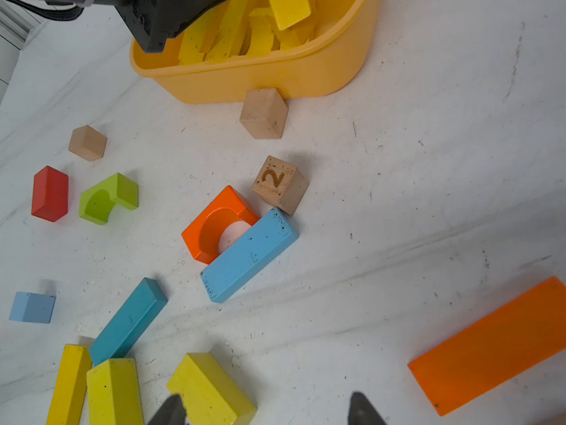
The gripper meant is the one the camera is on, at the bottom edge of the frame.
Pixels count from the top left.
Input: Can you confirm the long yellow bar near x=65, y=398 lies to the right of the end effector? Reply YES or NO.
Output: NO.
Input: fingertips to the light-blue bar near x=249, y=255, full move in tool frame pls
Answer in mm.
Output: Left by 14 millimetres, down by 40 millimetres, forward by 155 millimetres.
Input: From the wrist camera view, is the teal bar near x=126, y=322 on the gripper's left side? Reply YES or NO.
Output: YES.
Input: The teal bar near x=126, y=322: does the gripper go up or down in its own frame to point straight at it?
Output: Down.
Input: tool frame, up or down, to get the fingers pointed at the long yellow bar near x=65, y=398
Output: Down.
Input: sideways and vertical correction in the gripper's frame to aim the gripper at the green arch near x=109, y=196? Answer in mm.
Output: Left by 167 millimetres, down by 29 millimetres.
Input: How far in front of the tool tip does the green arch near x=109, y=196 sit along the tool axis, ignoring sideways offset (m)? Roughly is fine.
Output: ~0.25 metres.
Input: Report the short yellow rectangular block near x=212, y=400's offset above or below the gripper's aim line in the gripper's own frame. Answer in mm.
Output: Down by 107 millimetres.
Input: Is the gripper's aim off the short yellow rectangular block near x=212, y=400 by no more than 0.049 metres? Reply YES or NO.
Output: NO.
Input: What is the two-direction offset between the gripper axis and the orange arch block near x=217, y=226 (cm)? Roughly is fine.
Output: Left by 4 centimetres, down by 3 centimetres.
